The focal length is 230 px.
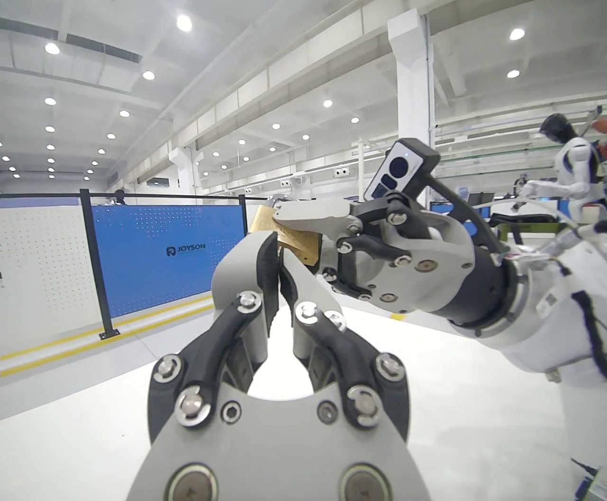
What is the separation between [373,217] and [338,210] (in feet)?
0.068

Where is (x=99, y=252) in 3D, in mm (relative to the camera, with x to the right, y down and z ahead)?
(-1472, -8, 1715)

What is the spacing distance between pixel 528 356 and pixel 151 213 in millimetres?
2329

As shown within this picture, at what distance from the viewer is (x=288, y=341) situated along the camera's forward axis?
1.671ft

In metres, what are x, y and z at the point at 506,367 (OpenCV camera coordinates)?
(0.371, 0.194, 0.354)

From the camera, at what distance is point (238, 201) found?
107.38 inches

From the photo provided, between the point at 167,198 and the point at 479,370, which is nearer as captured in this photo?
the point at 479,370

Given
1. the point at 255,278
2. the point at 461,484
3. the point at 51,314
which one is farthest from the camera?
the point at 51,314

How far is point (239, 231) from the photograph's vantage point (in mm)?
2688

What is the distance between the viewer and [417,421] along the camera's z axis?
0.282m

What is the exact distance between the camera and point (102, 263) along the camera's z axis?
1.737 metres

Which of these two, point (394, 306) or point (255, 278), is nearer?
point (255, 278)

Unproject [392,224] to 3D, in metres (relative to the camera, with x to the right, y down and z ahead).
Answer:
(0.061, -0.017, 0.131)

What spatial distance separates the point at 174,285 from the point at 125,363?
33.82 inches

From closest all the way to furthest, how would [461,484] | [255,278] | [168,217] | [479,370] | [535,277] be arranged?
[255,278] → [535,277] → [461,484] → [479,370] → [168,217]

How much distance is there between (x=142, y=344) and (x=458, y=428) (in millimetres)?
1929

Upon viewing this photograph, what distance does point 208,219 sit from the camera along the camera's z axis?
239.0 centimetres

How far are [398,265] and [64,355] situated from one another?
2189 mm

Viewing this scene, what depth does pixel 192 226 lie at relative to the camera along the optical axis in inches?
89.19

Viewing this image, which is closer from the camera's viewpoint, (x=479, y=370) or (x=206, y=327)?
(x=479, y=370)

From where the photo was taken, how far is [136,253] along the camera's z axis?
1.914 m

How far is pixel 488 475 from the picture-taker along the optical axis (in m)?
0.201

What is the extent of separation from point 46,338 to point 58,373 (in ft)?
1.415
